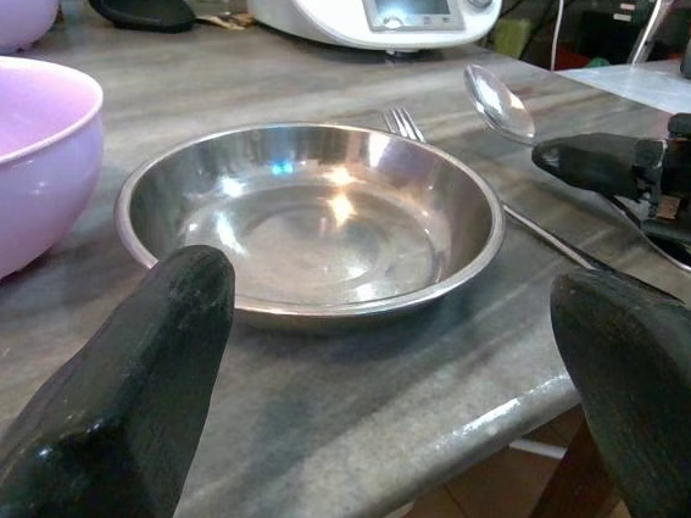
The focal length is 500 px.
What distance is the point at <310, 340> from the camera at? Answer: Around 18.5 cm.
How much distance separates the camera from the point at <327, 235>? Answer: The camera is 24.0 cm from the point at <327, 235>.
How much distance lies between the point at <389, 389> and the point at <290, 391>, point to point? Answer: Straight line: 3.4 cm.
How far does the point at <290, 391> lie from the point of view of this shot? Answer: Depth: 16.6 cm.
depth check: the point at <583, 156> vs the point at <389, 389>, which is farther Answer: That's the point at <583, 156>.
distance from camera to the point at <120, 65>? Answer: Roughly 44.8 cm from the viewpoint.
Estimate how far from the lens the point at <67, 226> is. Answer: The camera is 19.0 cm from the point at <67, 226>.
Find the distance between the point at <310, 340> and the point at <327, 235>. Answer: Looks like 6.9 cm.
